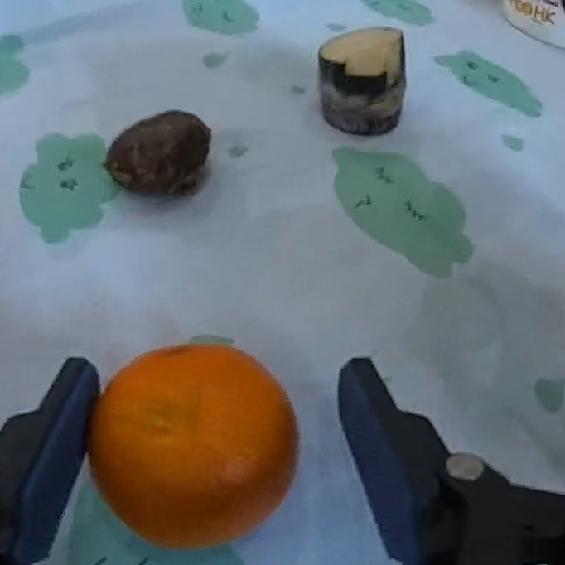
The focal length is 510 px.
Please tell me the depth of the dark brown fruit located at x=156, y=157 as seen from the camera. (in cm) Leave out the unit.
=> 17.2
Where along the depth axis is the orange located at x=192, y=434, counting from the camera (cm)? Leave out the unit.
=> 9.2
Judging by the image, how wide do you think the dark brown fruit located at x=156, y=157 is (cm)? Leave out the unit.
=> 3.7
